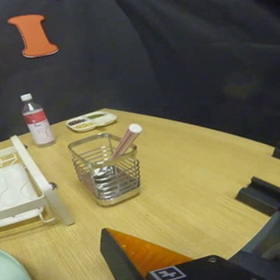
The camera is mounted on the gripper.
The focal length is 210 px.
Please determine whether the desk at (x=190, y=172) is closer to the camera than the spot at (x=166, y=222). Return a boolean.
false
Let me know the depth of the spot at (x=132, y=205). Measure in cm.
29.4 centimetres
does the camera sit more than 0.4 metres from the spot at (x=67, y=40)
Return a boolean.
true
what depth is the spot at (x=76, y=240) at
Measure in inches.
9.1 inches
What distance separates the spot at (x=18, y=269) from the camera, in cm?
16.2 centimetres
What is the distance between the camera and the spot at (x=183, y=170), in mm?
363 millimetres
